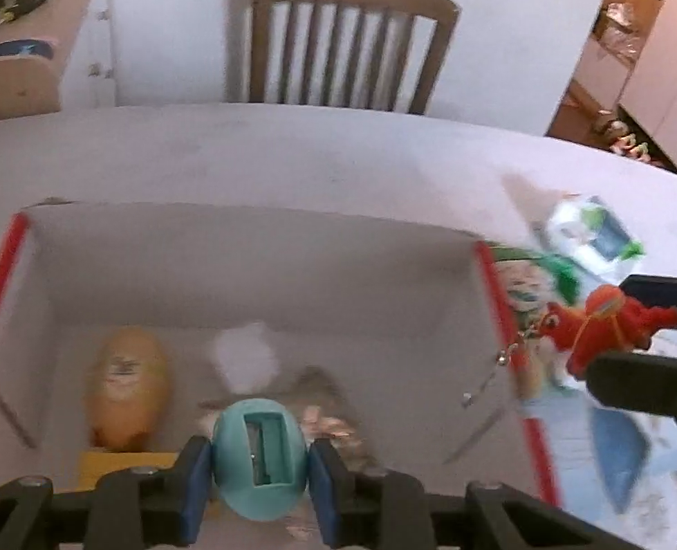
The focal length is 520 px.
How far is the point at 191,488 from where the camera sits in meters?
0.096

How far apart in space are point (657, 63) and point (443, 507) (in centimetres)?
267.9

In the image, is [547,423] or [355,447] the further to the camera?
[547,423]

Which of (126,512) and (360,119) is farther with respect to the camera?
(360,119)

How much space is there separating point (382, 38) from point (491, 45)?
0.344 metres

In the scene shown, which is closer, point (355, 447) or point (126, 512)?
point (126, 512)

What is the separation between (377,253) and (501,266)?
13.6 cm

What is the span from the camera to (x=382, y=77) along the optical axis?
1.105 metres

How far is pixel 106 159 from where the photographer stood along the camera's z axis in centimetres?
42.4

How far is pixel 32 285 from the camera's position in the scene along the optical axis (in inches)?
9.76

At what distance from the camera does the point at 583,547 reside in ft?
0.218

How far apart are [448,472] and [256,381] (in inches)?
5.08

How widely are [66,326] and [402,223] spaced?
22.0 cm

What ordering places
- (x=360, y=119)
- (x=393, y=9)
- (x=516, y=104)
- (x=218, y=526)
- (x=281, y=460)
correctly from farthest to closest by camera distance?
1. (x=516, y=104)
2. (x=393, y=9)
3. (x=360, y=119)
4. (x=218, y=526)
5. (x=281, y=460)

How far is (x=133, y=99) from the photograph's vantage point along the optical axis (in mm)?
1052

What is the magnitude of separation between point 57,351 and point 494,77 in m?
1.267

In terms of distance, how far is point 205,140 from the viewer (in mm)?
465

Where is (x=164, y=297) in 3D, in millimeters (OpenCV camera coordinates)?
(-104, 12, 298)

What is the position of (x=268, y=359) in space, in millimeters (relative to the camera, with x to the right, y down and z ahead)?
(-40, 49, 294)

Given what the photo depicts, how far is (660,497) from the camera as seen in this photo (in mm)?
313

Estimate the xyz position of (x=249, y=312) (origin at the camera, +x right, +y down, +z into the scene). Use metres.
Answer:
(-0.055, 0.023, 0.316)

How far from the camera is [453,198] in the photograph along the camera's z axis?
47.7 cm

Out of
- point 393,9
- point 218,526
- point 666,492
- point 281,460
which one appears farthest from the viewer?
point 393,9
